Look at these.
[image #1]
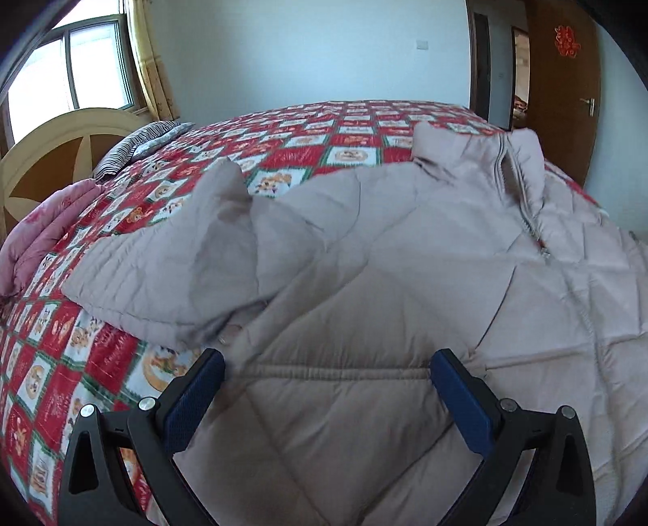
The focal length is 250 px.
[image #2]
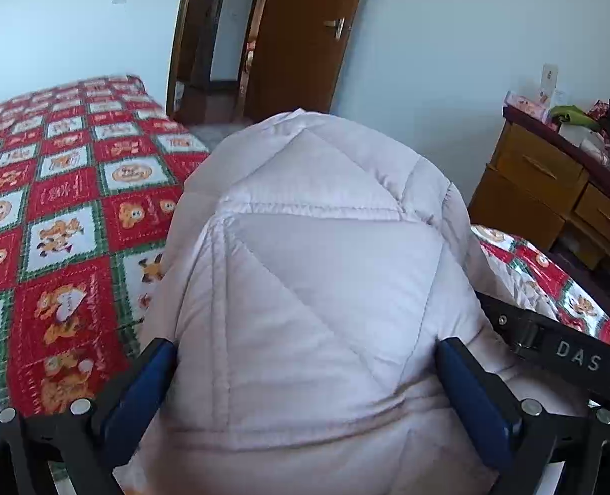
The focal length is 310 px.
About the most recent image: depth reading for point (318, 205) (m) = 0.132
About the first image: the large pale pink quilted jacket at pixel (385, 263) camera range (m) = 0.156
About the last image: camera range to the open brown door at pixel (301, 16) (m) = 1.691
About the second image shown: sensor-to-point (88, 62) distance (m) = 1.264
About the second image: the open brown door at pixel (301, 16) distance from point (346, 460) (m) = 2.316
